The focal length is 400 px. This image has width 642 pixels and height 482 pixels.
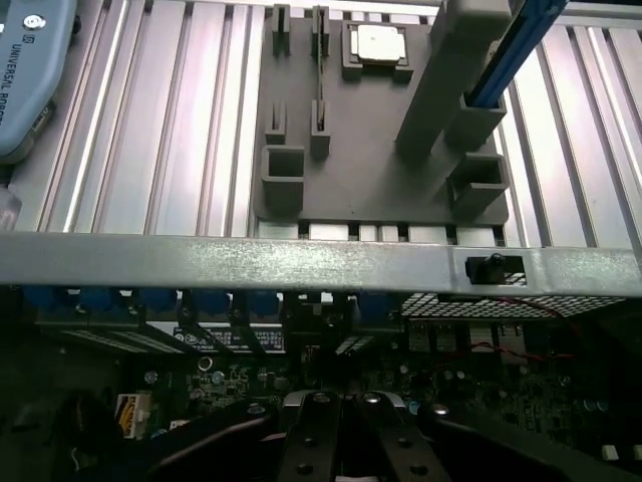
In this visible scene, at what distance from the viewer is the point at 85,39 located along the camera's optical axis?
14.40 inches

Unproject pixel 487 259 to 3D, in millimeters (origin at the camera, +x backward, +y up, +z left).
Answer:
(-122, -4, -52)

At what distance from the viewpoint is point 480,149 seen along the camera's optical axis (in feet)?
1.140

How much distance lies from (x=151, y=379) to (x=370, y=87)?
0.298 metres

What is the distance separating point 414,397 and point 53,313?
20.4 centimetres

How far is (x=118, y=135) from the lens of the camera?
0.333m

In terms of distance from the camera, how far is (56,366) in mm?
178

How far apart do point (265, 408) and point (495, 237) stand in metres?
0.277

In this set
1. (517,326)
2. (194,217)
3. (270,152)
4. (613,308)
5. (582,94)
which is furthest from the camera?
(582,94)

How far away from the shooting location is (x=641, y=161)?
36.1 cm

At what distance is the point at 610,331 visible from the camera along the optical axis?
226mm

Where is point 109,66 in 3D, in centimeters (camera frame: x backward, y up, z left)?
(-35.8, 16.4, 19.2)

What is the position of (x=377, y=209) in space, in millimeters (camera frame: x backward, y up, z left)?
(-318, 29, -46)

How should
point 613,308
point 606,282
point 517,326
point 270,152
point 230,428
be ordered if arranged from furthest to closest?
point 270,152, point 517,326, point 613,308, point 606,282, point 230,428

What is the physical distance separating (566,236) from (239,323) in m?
0.293

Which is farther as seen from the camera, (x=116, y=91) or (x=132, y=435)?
(x=116, y=91)

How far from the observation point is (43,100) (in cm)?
31.3

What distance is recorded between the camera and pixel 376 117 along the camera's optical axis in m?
0.350

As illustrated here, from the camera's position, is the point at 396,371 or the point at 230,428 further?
the point at 396,371

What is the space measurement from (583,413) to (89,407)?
11.51 inches

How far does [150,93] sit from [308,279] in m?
0.310

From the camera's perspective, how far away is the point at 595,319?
0.231m
